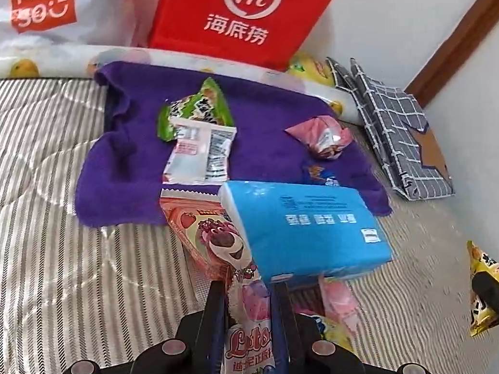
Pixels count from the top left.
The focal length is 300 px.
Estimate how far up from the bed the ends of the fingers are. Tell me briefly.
I'd estimate 100 millimetres.

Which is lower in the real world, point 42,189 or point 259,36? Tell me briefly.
Point 42,189 is lower.

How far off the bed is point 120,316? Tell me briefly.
Its height is 0 millimetres.

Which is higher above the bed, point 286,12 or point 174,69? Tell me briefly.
Point 286,12 is higher.

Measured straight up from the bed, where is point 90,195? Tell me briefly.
It's 27 millimetres up.

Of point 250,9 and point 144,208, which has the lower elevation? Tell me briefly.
It's point 144,208.

